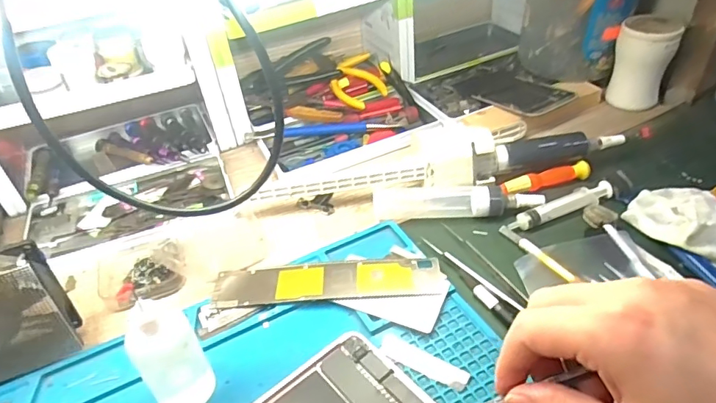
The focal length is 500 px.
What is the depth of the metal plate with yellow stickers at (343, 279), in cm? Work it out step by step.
Opposite edges: (213, 290), (444, 275)
Real size ~ 16.9 cm
Apparent size = sqrt((444 - 213)**2 + (290 - 275)**2) = 231 px
Distance from the camera = focal length * real size / apparent size = 500 * 16.9 / 231 = 36.6 cm
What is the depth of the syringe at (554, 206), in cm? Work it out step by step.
Opposite edges: (508, 226), (612, 187)
Real size ~ 9.1 cm
Apparent size = sqrt((612 - 508)**2 + (226 - 187)**2) = 111 px
Distance from the camera = focal length * real size / apparent size = 500 * 9.1 / 111 = 41.0 cm
